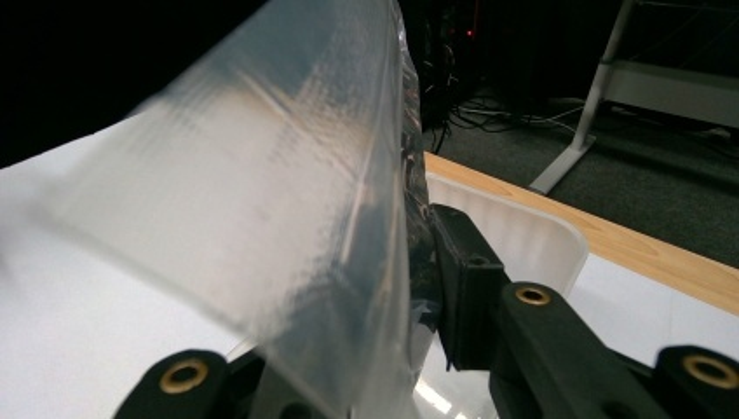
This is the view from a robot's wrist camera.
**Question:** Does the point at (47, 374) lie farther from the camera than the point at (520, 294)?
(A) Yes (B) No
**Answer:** (A) Yes

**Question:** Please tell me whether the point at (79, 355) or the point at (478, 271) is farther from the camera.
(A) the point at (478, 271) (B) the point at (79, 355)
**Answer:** (B) the point at (79, 355)

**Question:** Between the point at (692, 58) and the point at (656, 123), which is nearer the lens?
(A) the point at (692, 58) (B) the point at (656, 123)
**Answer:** (A) the point at (692, 58)

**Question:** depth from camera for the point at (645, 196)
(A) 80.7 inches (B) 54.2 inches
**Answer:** (B) 54.2 inches

